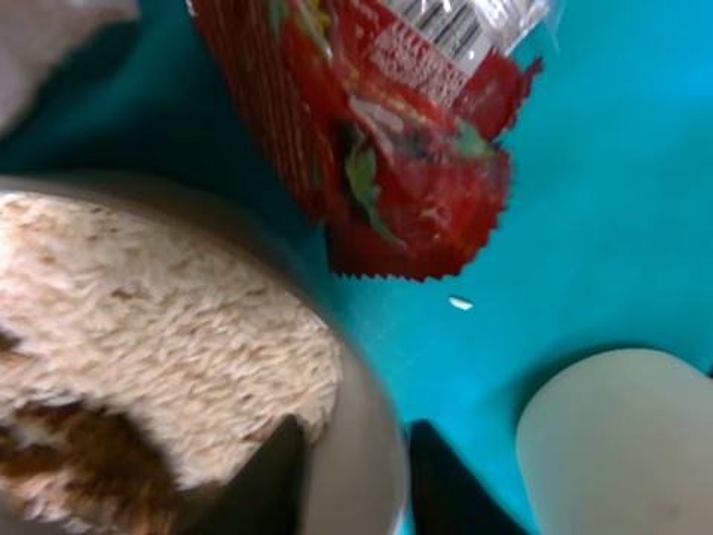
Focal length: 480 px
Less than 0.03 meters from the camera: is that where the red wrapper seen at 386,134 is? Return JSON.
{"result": false}
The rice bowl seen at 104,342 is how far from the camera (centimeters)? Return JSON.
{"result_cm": 10.0}
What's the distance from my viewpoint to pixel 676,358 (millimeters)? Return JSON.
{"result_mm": 133}
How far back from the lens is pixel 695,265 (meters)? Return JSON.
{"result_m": 0.125}
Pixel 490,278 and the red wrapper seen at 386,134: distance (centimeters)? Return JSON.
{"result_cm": 7.6}
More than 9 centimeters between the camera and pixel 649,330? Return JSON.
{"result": true}
